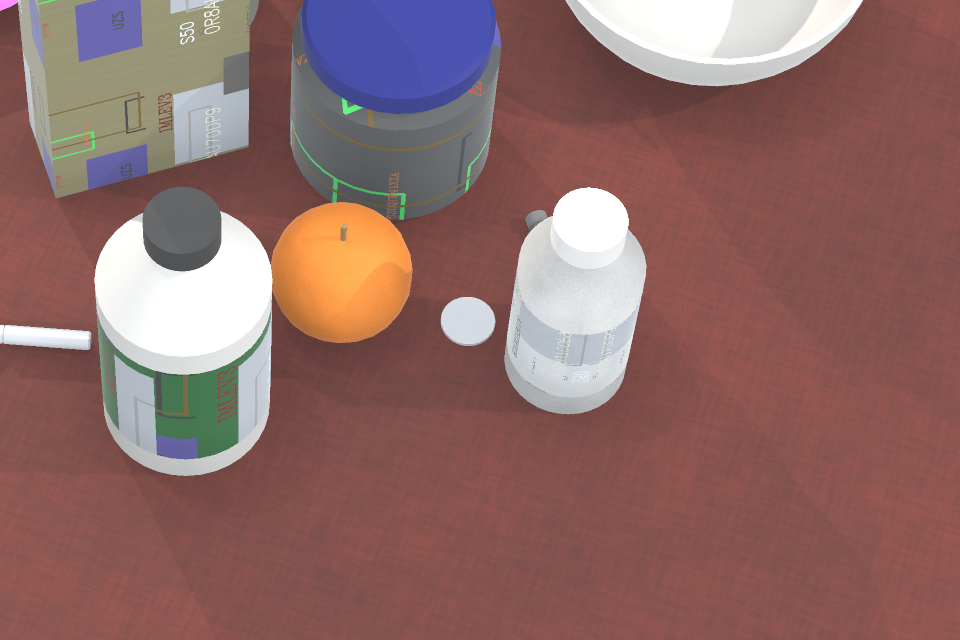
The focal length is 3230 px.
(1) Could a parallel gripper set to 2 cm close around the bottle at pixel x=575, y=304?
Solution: No.
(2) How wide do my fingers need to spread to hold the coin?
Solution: The true width of the coin is 2 cm.
